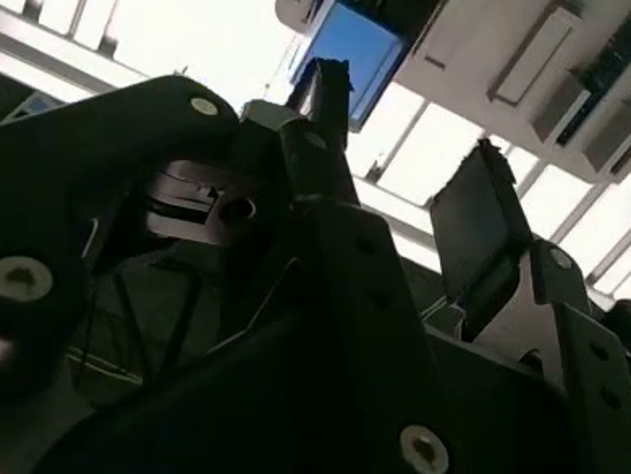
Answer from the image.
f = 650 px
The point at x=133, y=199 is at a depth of 0.103 metres.
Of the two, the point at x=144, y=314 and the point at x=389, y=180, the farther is the point at x=144, y=314.
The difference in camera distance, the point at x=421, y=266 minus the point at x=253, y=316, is 0.304 metres.
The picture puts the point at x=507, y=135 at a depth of 0.339 metres.
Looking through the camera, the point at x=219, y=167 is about 0.104 metres away.
